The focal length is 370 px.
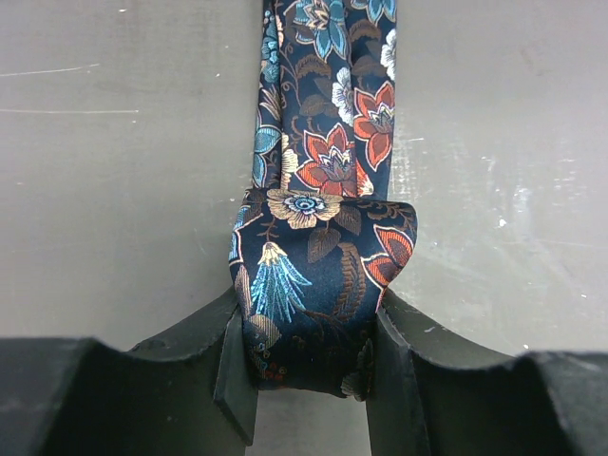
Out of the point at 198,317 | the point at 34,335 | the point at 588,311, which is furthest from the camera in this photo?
the point at 588,311

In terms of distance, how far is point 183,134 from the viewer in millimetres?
157

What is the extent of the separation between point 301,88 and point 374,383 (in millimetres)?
118

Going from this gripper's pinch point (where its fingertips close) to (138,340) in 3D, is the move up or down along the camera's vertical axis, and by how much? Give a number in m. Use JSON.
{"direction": "down", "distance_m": 0.024}

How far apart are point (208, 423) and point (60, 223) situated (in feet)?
0.390

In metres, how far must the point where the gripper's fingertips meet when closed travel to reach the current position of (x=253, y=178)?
0.048

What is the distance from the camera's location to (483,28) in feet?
0.600

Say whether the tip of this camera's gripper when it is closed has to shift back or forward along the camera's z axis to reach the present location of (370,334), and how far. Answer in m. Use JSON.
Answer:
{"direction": "back", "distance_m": 0.050}

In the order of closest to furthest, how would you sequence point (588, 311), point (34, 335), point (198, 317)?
point (198, 317), point (34, 335), point (588, 311)

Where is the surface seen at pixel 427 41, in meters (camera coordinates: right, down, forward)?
(0.058, -0.091, 0.178)

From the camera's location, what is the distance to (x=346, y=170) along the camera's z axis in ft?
0.504

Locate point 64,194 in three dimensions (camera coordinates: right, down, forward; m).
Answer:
(-0.098, -0.014, 0.148)

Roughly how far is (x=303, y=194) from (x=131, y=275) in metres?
0.081

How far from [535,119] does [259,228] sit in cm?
15.4

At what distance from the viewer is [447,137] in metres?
0.171

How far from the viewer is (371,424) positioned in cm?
10.2

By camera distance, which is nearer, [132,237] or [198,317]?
[198,317]

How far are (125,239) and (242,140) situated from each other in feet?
0.206

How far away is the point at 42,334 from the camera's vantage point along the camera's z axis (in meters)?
0.139

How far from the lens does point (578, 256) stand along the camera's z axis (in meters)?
0.169

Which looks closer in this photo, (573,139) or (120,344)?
(120,344)

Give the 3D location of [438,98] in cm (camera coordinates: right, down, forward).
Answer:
(6.1, -6.1, 17.4)

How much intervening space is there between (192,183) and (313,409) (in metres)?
0.103

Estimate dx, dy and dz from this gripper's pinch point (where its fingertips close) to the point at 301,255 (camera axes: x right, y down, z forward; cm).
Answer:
(-0.3, -1.2, -5.0)

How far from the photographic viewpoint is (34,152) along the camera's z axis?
14.9 centimetres

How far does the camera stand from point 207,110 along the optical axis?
0.160 metres
